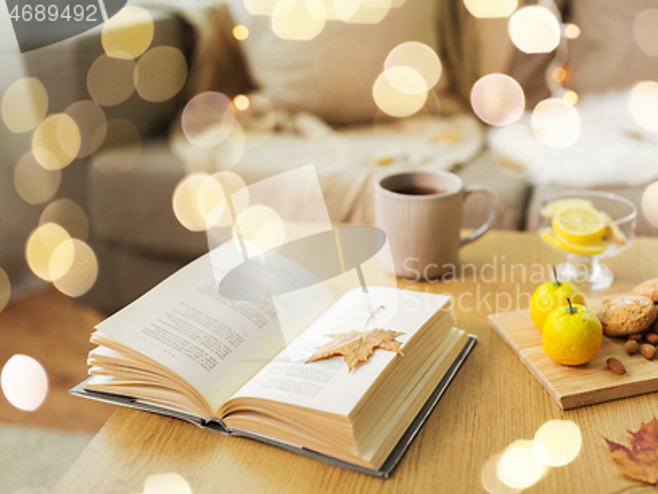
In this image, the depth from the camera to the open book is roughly 51.7 cm.
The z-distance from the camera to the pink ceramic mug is 66.3 cm.
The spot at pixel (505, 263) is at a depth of 73.4 cm.
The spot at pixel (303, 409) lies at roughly 47.6 cm from the camera.
